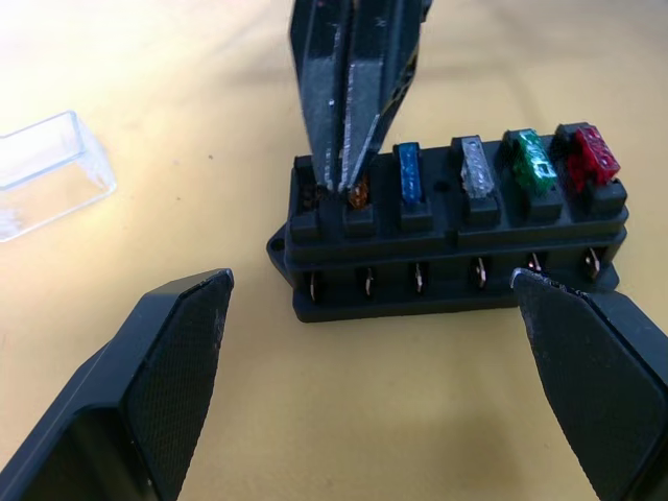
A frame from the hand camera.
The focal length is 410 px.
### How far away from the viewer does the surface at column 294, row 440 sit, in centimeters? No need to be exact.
11 centimeters

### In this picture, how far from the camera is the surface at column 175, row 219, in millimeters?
163 millimeters

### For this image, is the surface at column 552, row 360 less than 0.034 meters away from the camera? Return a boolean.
false

